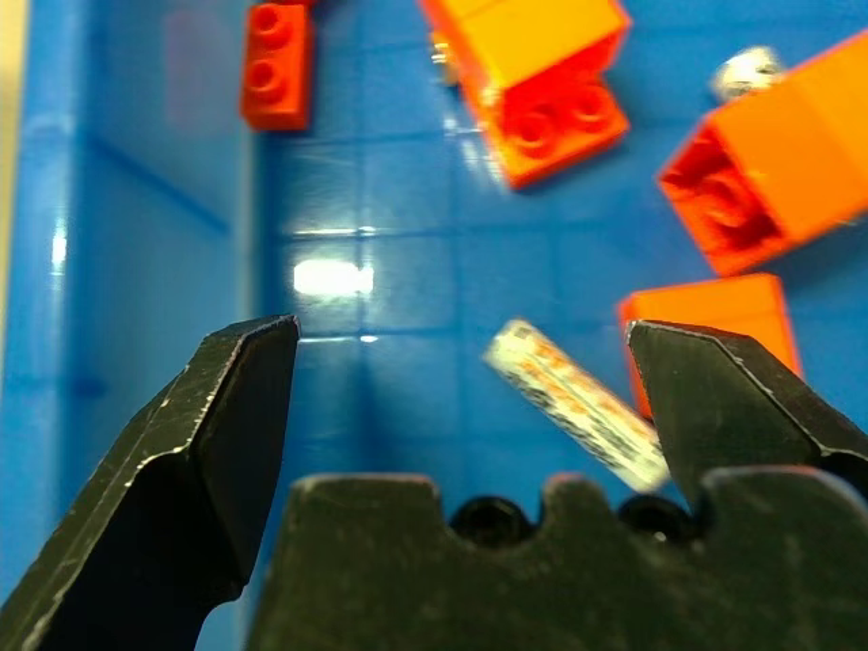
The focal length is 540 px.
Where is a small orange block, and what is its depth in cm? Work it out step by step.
Pixel: (275, 84)
Endpoints: (246, 64), (311, 68)
Size in the image = sqrt((311 - 246)^2 + (68 - 64)^2) = 65 px
Actual size: about 1.6 cm
Depth = focal length * actual size / size in the image = 540 * 1.6 / 65 = 13.3 cm
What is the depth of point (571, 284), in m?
0.13
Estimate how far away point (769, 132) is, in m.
0.10
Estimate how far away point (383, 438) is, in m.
0.13
